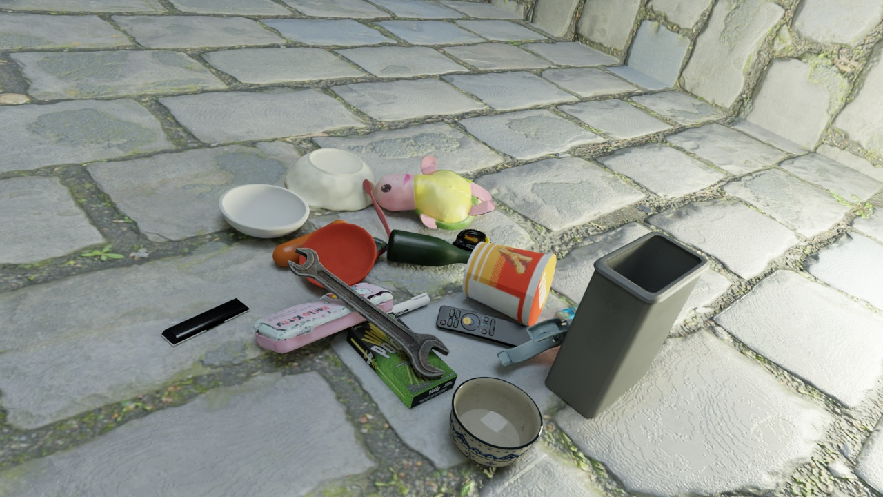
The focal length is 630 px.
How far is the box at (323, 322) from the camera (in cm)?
89.2
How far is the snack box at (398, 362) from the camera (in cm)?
88.6
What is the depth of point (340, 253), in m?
0.989
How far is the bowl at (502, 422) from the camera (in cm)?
79.4
